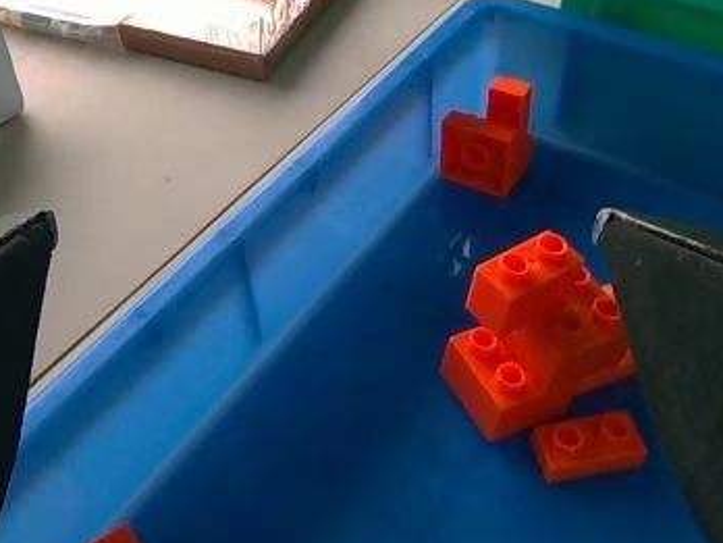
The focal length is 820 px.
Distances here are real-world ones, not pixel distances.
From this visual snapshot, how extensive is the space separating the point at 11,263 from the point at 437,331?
0.212 metres

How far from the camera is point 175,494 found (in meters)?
0.243

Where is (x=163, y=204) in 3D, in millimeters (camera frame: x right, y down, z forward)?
(-81, -27, 329)

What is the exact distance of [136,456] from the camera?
233mm

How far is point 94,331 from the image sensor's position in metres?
0.282

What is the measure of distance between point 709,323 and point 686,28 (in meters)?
0.259

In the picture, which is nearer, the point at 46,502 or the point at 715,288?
the point at 715,288

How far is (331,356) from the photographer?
277 mm

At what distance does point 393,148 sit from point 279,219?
0.214ft

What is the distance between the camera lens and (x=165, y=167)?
0.345 m

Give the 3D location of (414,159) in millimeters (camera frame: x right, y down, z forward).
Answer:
(20, -43, 316)

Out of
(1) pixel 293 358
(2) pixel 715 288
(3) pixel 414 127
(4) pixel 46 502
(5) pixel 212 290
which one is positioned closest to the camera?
(2) pixel 715 288

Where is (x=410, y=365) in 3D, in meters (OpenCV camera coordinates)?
(0.015, 0.030, 0.276)

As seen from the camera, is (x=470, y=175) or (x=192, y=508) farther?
(x=470, y=175)

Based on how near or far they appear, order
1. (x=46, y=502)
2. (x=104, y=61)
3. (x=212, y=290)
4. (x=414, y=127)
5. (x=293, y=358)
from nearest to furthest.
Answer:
(x=46, y=502)
(x=212, y=290)
(x=293, y=358)
(x=414, y=127)
(x=104, y=61)

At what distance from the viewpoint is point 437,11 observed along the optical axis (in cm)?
41.9

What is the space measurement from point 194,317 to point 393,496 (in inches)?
3.06

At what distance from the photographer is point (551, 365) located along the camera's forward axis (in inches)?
9.56

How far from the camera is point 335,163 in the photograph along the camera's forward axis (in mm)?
269

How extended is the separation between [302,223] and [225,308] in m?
0.040

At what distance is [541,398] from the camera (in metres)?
0.249

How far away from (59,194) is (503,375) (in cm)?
20.0
